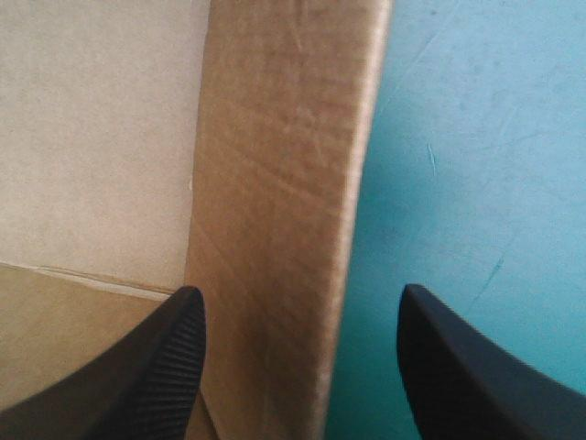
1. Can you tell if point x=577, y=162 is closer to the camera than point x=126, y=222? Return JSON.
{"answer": true}
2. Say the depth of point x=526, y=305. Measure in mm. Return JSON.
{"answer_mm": 194}
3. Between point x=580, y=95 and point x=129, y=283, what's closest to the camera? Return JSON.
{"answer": "point x=580, y=95"}
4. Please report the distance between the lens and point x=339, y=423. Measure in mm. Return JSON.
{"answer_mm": 217}
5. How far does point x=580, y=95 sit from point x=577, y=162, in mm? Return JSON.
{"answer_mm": 26}
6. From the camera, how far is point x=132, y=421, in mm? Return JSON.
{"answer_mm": 73}
